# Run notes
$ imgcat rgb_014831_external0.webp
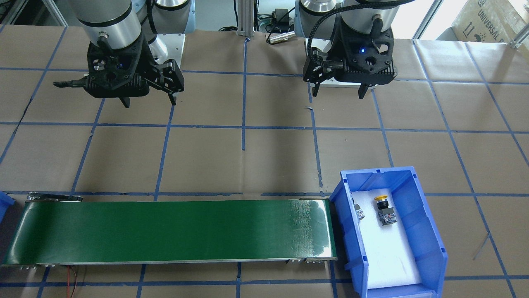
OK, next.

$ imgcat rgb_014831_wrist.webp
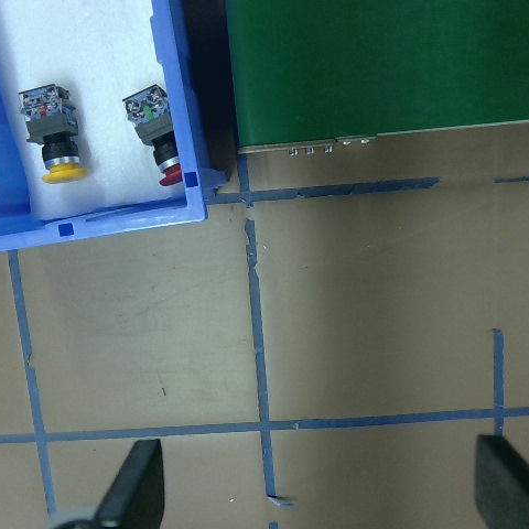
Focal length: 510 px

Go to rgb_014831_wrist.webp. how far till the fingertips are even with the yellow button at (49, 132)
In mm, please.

290 mm

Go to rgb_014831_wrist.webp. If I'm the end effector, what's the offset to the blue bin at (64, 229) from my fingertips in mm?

Left by 167 mm / up by 60 mm / forward by 217 mm

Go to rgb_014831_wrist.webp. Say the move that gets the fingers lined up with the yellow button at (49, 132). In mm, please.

Left by 206 mm / up by 139 mm

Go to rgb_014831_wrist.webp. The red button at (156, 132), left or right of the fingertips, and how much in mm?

Left by 114 mm

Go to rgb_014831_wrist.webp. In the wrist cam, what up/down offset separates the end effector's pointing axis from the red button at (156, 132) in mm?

Up by 138 mm

